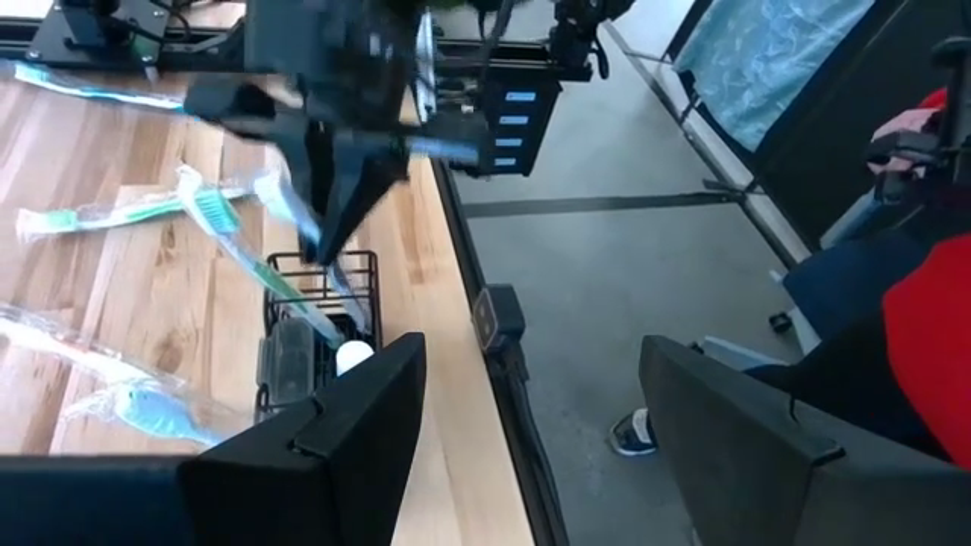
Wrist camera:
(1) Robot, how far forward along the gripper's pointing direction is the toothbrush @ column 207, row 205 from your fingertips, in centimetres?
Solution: Approx. 15.2 cm.
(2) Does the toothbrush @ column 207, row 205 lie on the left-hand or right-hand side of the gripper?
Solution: Left.
